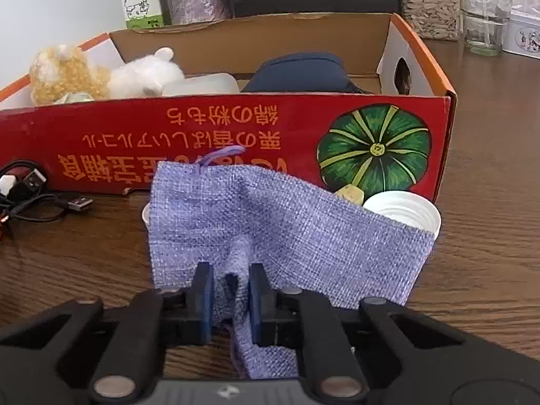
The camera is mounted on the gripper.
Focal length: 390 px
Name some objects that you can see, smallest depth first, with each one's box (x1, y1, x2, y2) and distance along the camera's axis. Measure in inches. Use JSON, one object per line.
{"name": "white round lid", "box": [363, 191, 442, 238], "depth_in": 7.2}
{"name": "plush toy", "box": [30, 45, 111, 106], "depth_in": 10.5}
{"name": "plush toy", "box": [108, 47, 184, 99], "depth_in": 12.2}

